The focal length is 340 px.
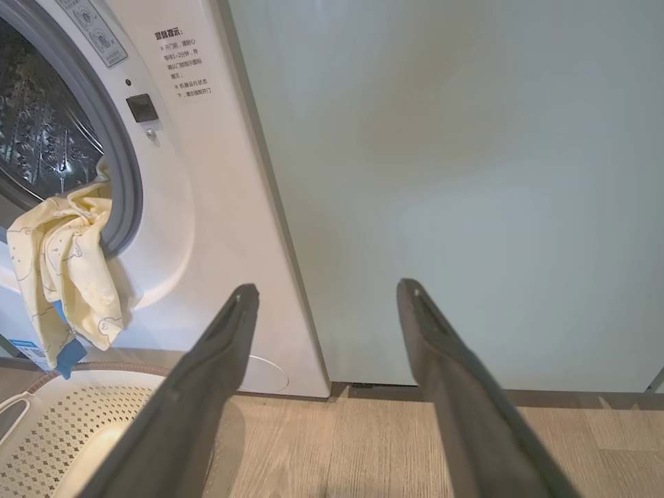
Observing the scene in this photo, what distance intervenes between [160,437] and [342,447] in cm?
52.2

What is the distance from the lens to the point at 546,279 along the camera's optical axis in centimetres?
33.1

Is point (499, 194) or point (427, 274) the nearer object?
point (499, 194)

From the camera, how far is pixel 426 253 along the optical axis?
1.083 feet

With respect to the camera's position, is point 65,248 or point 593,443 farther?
point 593,443

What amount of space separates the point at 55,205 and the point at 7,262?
11.5cm

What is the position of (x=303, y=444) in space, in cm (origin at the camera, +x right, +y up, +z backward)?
(-4.3, -30.3, -51.7)

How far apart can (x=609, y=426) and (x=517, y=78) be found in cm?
52.8

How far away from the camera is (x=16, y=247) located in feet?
1.393

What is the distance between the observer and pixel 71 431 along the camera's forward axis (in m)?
0.544

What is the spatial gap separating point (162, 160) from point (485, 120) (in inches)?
11.41

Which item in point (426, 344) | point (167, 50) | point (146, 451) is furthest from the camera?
point (167, 50)

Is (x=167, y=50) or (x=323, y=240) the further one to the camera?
(x=323, y=240)

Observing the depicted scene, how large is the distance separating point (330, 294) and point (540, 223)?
21.9 centimetres

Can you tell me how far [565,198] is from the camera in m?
0.276

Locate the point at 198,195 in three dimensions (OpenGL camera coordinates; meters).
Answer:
(-0.128, 0.051, -0.325)

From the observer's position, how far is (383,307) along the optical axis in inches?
15.24

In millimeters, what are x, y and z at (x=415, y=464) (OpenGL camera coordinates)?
(119, -307, -475)

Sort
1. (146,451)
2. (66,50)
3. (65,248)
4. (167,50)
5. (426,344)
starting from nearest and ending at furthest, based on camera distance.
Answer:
(146,451) < (426,344) < (167,50) < (66,50) < (65,248)

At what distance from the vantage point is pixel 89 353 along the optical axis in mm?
570

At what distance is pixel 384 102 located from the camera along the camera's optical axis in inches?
9.80

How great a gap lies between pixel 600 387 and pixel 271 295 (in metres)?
0.440

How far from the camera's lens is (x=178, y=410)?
0.065 meters
